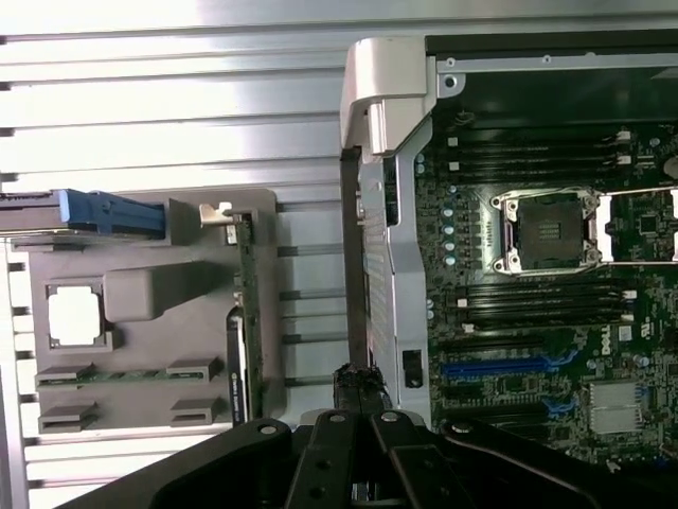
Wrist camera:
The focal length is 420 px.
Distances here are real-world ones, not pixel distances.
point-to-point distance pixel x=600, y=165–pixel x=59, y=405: 521 mm
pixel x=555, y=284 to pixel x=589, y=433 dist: 138 mm
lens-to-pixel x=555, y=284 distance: 365 mm
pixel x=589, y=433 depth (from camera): 371 mm
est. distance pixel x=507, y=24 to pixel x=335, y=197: 221 mm
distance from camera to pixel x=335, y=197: 376 mm
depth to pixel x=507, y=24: 374 mm
